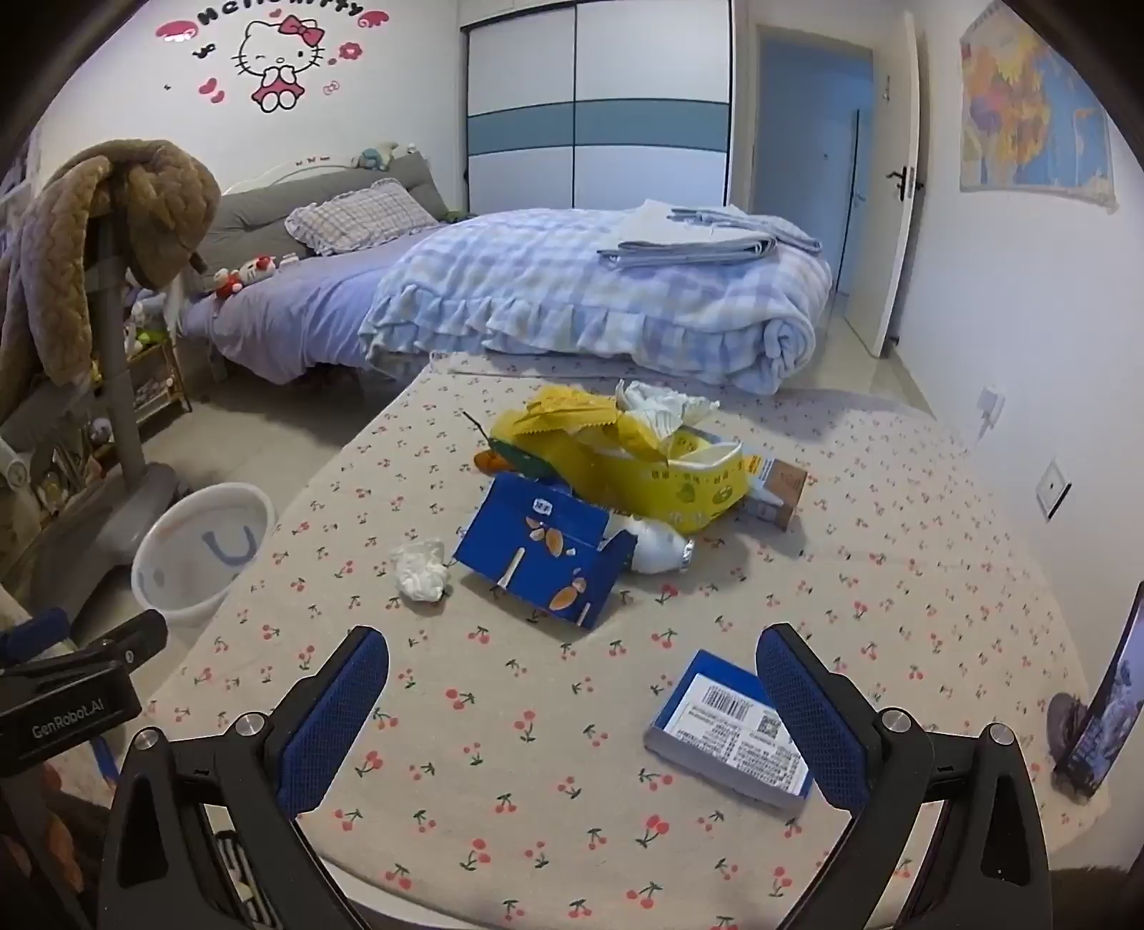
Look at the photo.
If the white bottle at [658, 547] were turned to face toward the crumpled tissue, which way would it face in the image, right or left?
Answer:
left
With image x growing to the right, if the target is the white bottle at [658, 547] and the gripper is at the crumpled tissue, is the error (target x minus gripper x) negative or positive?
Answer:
positive
